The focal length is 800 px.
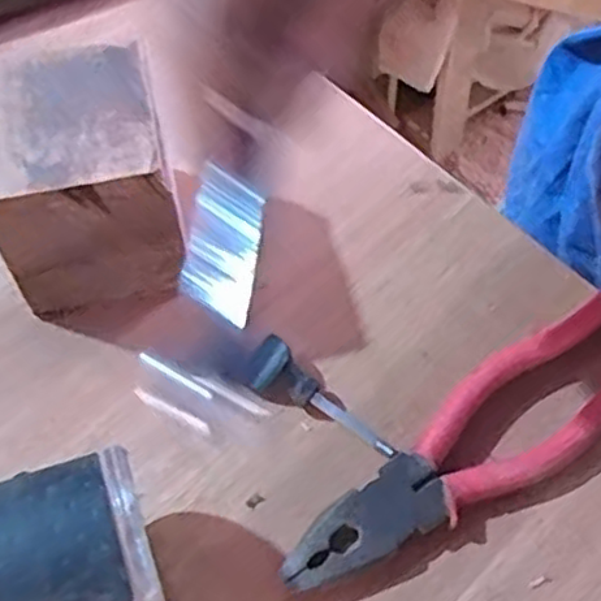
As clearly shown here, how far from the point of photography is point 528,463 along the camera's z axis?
32.2cm

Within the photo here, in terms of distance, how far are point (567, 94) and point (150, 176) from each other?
0.896 ft

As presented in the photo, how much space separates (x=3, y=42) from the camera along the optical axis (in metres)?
0.47

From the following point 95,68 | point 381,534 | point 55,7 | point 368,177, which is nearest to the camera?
point 381,534

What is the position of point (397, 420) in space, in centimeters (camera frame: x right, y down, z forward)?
(4.2, 5.2, 34.5)

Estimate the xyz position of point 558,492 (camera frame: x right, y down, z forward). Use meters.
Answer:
(0.108, 0.080, 0.329)

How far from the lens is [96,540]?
25.2 cm

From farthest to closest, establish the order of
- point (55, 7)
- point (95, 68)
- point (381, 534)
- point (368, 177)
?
point (55, 7), point (368, 177), point (95, 68), point (381, 534)

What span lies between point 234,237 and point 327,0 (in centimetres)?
6.9

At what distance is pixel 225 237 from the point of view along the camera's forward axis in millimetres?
203

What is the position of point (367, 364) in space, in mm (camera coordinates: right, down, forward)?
(30, 29, 360)

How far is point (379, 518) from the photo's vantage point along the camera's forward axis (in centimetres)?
31.2

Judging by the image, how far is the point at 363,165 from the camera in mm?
413

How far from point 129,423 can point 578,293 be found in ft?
0.71

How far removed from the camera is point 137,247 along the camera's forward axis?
1.141 ft

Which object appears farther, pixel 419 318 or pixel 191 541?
pixel 419 318

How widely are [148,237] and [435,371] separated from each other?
0.14m

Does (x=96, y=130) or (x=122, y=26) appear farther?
(x=122, y=26)

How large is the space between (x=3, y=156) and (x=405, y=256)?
0.19 meters

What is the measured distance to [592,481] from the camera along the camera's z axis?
331 mm

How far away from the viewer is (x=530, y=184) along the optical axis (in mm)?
457

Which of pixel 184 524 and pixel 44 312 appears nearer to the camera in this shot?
pixel 184 524

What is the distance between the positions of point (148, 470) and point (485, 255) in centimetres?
18.9
